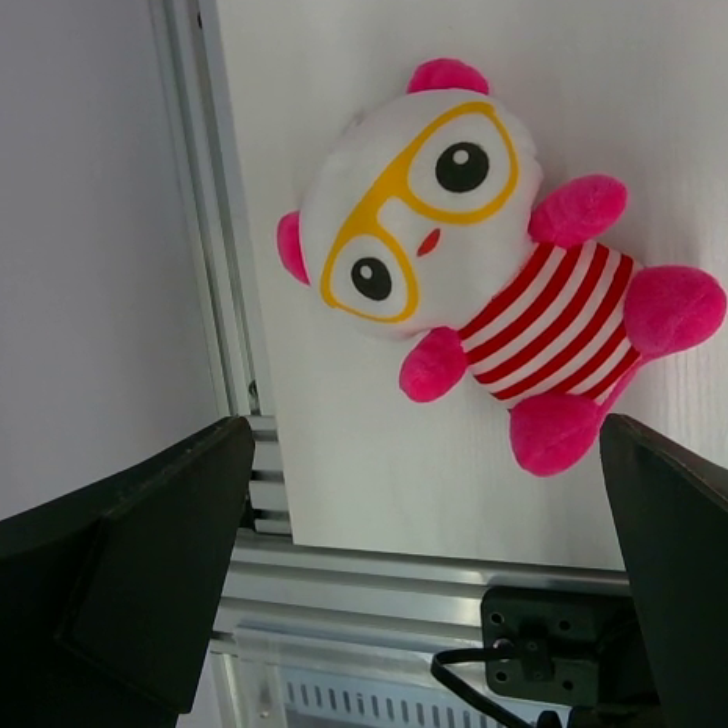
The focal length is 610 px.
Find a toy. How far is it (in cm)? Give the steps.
Pixel: (417, 234)
Edges: (353, 125), (618, 396)
Apparent span = √((618 - 353)² + (396 - 125)²) = 379 px
Real span ≈ 17.1 cm
Depth = focal length × real span / apparent span = 610 × 17.1 / 379 = 27.5 cm
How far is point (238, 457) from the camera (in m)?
0.140
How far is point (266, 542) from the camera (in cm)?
42.5
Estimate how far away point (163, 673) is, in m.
0.101
